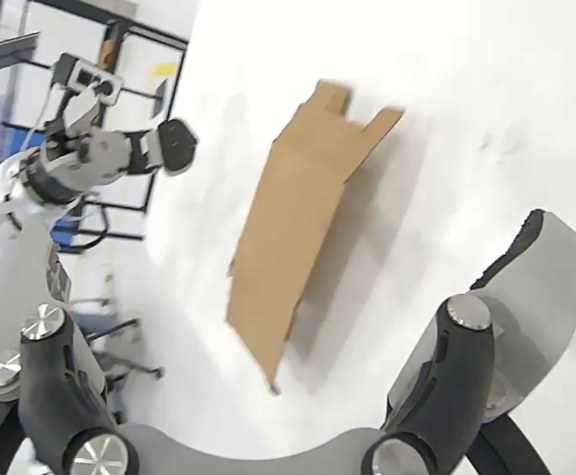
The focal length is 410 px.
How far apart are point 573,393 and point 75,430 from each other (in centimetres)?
20.1

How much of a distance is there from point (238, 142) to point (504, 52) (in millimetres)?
324

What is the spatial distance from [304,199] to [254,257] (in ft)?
0.250

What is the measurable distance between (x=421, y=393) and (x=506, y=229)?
166mm

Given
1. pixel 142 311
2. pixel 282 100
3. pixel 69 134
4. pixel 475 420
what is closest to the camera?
pixel 475 420

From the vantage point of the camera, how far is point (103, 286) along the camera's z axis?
3.476 meters

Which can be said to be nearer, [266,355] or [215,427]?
[266,355]

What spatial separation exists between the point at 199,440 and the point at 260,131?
1653mm

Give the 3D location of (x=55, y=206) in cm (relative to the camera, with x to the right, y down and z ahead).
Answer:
(-24.1, -2.8, 39.9)

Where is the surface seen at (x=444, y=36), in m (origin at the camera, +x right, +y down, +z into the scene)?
(0.099, -0.129, 0.253)

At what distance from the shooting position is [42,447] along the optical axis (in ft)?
0.219

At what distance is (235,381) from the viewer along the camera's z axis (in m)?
0.425

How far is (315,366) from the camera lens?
1.084ft

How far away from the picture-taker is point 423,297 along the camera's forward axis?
0.256 meters

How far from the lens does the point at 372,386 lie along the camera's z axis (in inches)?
11.05

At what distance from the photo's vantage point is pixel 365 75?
313 millimetres

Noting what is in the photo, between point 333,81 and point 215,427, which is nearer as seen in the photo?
point 333,81

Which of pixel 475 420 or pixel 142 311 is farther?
pixel 142 311

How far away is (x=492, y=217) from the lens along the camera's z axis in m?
0.223

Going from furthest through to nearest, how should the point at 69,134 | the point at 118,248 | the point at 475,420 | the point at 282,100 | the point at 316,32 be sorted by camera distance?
1. the point at 118,248
2. the point at 282,100
3. the point at 316,32
4. the point at 69,134
5. the point at 475,420

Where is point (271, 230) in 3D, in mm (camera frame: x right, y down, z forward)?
(-19, -3, 329)

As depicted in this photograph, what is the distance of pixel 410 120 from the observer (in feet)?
0.900

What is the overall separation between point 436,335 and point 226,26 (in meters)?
0.578
